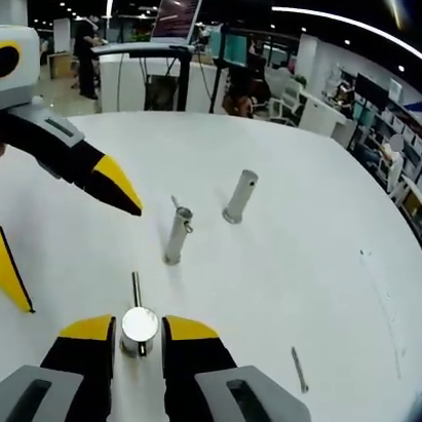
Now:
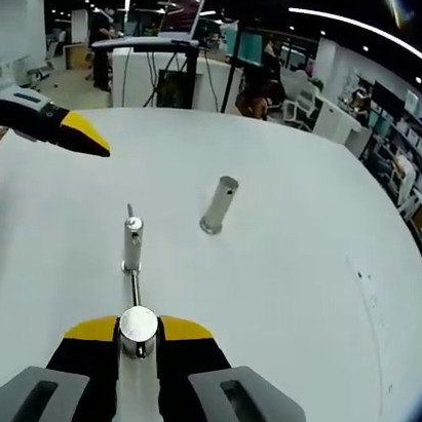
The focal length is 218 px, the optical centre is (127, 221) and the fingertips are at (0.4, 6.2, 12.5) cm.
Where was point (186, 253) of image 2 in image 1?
[215, 241]
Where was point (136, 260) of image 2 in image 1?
[179, 249]
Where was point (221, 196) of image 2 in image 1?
[243, 187]
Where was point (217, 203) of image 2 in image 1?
[239, 194]
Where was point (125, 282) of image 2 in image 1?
[170, 273]
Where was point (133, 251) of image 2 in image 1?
[180, 239]
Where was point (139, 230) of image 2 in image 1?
[189, 218]
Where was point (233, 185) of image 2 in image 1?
[254, 177]
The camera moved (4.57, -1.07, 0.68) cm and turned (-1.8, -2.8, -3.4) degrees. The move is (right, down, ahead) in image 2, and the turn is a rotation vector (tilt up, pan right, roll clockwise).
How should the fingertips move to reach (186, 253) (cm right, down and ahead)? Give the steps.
Match in image 1: (215, 241)
Lens distortion: too large to triangulate
Depth by eye ~ 21.0 cm
Right of the camera ~ 5.8 cm
Down from the camera ~ 3.2 cm
Offset = (right, down, depth) - fingertips = (5.8, 3.2, 21.0) - (0.4, 6.2, 12.5) = (5.4, -3.0, 8.5) cm
Is that point where the fingertips would close? no
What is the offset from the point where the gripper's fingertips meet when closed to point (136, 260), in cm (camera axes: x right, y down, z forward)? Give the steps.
Match in image 1: (179, 249)
Lens distortion: small
Corrected for the turn = (179, 249) rotated by (1.8, 2.8, 3.4) degrees = (189, 246)
Shift in x = 189 - 136 = 53 px
Pixels from centre = 189 - 127 = 62 px
Depth = (focal length * move right - pixels from centre * move ahead) / shift = (218 * 4.57 - 62 * 0.68) / 53 = (996.26 - 42.16) / 53 = 954.1 / 53 = 18.0 cm
Right of the camera = (x - centre x) * depth / focal length = (136 - 127) * 18.0 / 218 = 0.7 cm
Down from the camera = (y - centre y) * depth / focal length = (260 - 221) * 18.0 / 218 = 3.2 cm
Offset = (right, down, depth) - fingertips = (0.7, 3.2, 18.0) - (0.4, 6.2, 12.5) = (0.3, -3.0, 5.5) cm
Is that point where the fingertips would close? no
